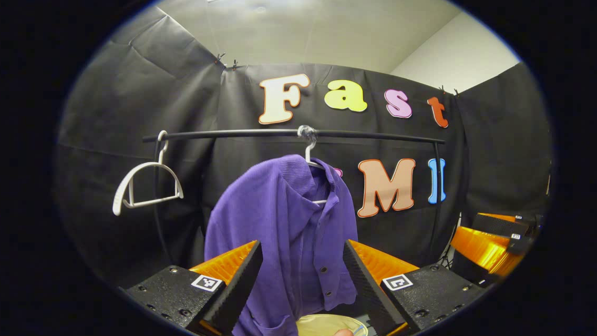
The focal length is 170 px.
estimated depth of the black rail near (293, 133): 343 millimeters.
range to the purple button-up shirt near (288, 225): 248 millimeters.
